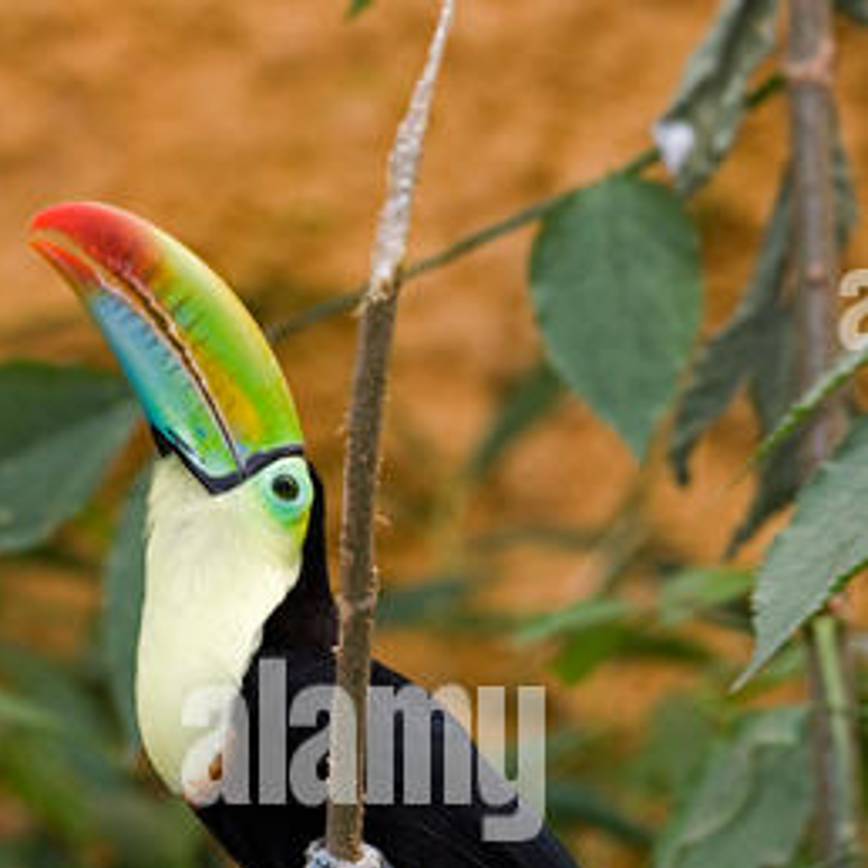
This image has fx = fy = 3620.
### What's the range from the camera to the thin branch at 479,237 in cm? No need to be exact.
It's about 148 centimeters away.

